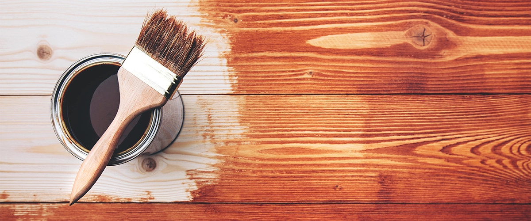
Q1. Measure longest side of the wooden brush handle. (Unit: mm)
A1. Roughly 129 mm at its longest.

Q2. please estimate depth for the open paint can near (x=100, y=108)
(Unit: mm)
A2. Close to 426 mm.

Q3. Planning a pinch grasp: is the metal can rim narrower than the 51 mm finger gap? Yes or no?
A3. no

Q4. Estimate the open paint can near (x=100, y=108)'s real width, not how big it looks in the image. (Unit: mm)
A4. Maybe 115 mm.

